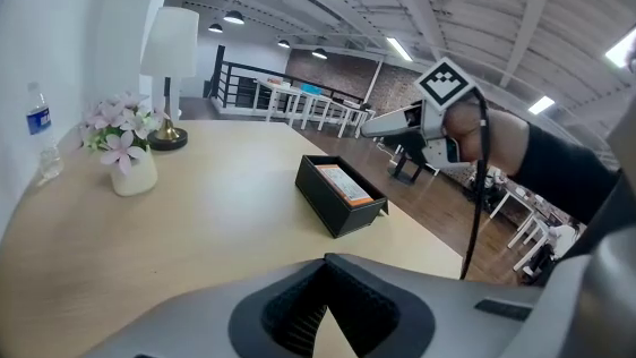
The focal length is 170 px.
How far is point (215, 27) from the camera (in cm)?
352.9
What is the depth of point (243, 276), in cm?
22.7
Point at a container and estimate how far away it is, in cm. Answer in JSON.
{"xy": [324, 202], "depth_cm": 37.8}
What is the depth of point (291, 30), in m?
4.803
